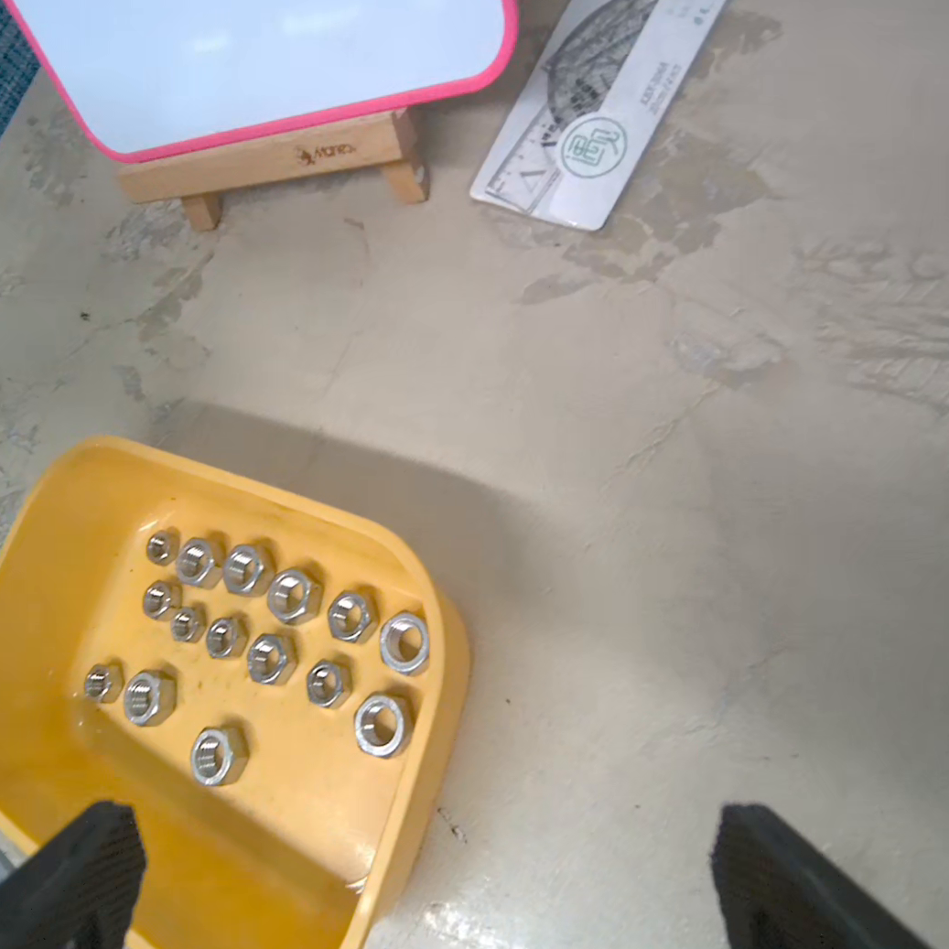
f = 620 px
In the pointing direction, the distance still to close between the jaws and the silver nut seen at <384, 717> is 15 cm.
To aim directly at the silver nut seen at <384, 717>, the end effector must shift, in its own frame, down.
